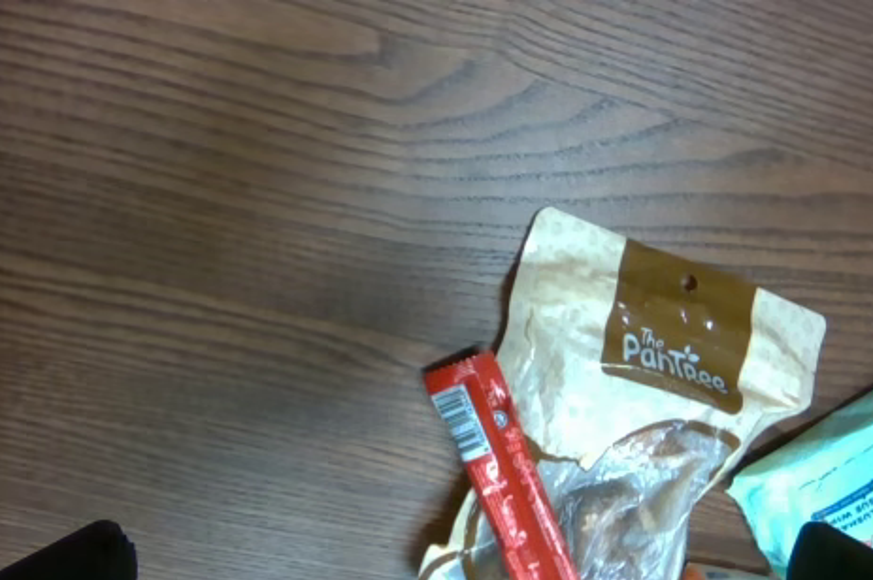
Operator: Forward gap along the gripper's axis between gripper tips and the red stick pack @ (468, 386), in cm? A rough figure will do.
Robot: 16 centimetres
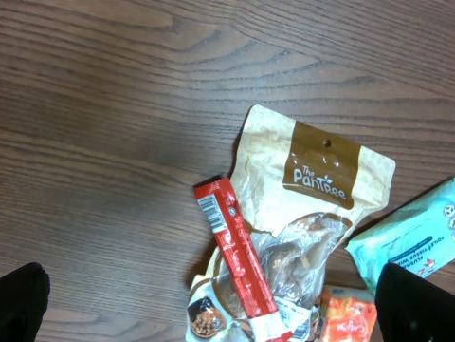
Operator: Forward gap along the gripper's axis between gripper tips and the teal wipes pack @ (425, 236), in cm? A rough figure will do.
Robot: 17 centimetres
